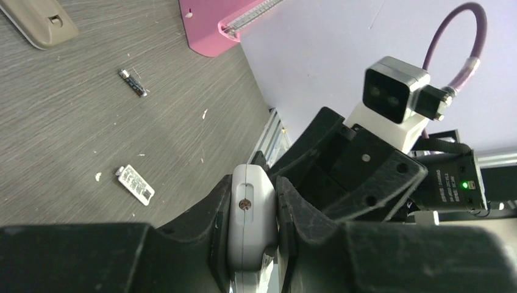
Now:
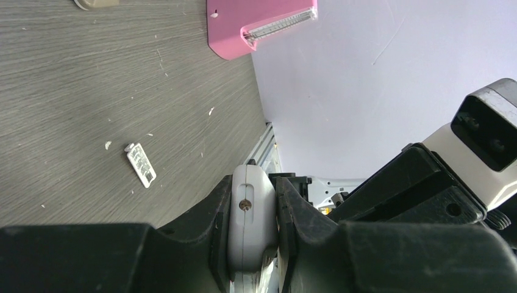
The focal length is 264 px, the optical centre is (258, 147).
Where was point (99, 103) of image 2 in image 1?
[81, 138]
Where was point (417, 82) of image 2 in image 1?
[421, 39]
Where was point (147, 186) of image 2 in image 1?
[146, 204]
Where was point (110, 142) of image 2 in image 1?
[100, 173]
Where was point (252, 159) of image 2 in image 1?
[259, 150]
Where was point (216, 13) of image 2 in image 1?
[190, 12]
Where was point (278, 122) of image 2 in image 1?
[282, 107]
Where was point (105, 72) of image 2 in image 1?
[81, 106]
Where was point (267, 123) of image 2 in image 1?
[271, 109]
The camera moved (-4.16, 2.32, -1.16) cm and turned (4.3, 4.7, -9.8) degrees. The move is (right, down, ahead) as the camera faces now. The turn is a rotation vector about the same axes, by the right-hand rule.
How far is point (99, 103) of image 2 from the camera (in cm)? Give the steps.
In image 1: (81, 138)
Lens distortion: small
Without the rotation = (81, 138) rotated by (-4.3, -4.7, 9.8) degrees = (51, 124)
Disparity in x = 51 − 99 = -48 px
Pixels from centre = 51 − 258 = -207 px
Depth = (focal length × move right − pixels from centre × move ahead) / disparity = (264 × (-4.16) − (-207) × (-1.16)) / (-48) = (-1098.24 − 240.12) / (-48) = -1338.36 / (-48) = 27.9 cm
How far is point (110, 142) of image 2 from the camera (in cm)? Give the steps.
In image 1: (100, 173)
Lens distortion: small
Without the rotation = (100, 173) rotated by (-4.3, -4.7, 9.8) degrees = (64, 164)
Disparity in x = 64 − 110 = -46 px
Pixels from centre = 64 − 258 = -194 px
Depth = (focal length × move right − pixels from centre × move ahead) / disparity = (264 × (-4.16) − (-194) × (-1.16)) / (-46) = (-1098.24 − 225.04) / (-46) = -1323.28 / (-46) = 28.8 cm
